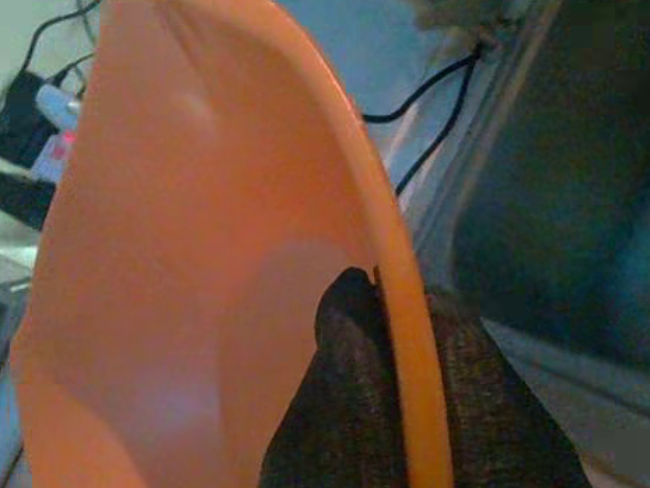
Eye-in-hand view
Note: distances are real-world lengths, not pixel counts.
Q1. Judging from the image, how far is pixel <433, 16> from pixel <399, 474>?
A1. ~0.422 m.

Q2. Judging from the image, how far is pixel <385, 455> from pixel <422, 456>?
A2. ~0.004 m.

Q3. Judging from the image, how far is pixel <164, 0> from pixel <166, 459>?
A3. ~0.148 m.

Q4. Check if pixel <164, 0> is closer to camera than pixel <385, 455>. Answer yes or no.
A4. No.

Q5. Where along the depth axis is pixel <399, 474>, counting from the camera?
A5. ~0.059 m.

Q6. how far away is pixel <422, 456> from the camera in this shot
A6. ~0.059 m.

